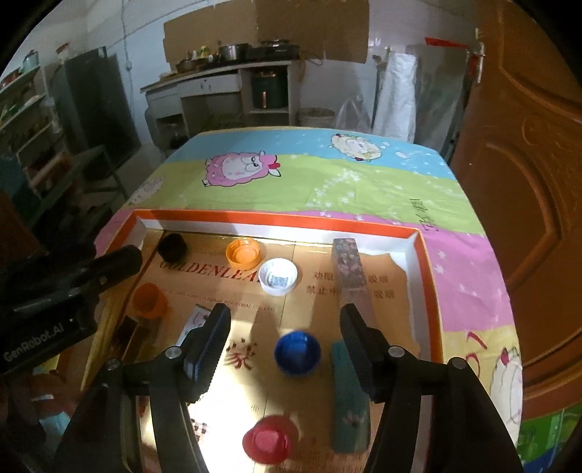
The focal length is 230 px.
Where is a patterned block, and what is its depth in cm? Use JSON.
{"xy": [351, 271], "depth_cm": 16.4}
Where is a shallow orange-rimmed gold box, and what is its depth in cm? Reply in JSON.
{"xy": [276, 219], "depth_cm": 19.5}
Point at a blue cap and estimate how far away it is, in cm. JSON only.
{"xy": [297, 352], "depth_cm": 13.9}
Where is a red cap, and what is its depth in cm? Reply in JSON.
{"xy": [271, 438], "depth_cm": 10.1}
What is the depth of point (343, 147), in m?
0.343
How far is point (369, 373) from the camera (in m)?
0.070
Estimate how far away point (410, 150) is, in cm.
35.4
